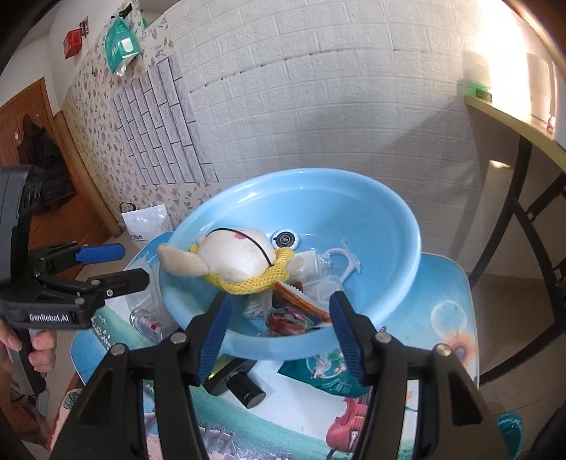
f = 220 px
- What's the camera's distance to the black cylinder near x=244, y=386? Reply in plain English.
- From where the picture was taken, the black cylinder near x=244, y=386 is about 15.6 centimeters away.
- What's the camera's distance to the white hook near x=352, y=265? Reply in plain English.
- From where the picture was taken, the white hook near x=352, y=265 is about 25.1 centimeters away.
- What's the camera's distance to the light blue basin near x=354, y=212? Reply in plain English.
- From where the picture was taken, the light blue basin near x=354, y=212 is about 26.1 centimeters away.
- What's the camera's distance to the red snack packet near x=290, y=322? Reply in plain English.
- From where the picture was taken, the red snack packet near x=290, y=322 is about 15.2 centimeters away.
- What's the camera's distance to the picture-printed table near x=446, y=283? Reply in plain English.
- From where the picture was taken, the picture-printed table near x=446, y=283 is about 20.8 centimeters away.
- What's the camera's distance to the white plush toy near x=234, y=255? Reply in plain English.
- From where the picture was taken, the white plush toy near x=234, y=255 is about 18.7 centimeters away.
